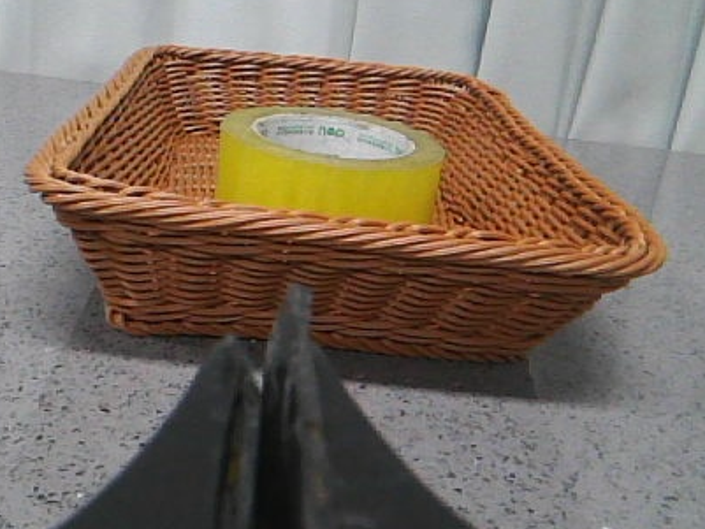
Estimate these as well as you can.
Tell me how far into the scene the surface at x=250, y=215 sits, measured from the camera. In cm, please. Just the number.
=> 29.7
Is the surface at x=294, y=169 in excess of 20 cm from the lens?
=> Yes
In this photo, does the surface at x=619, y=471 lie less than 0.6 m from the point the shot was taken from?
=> Yes
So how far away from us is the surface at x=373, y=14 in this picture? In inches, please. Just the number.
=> 29.6
